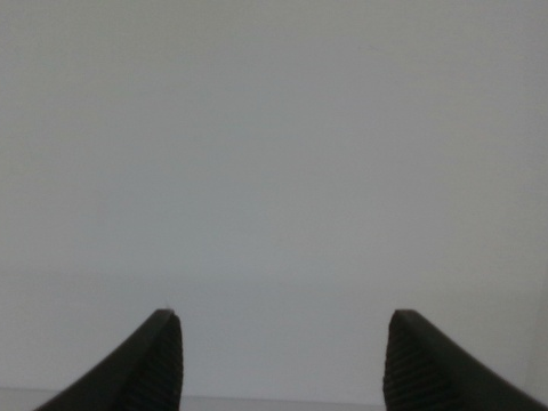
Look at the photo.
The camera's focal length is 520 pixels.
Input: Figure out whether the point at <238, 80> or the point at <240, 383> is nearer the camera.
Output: The point at <238, 80>
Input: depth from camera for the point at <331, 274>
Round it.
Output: 62 cm
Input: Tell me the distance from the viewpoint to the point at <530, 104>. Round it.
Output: 57 cm
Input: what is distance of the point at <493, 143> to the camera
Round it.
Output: 58 cm
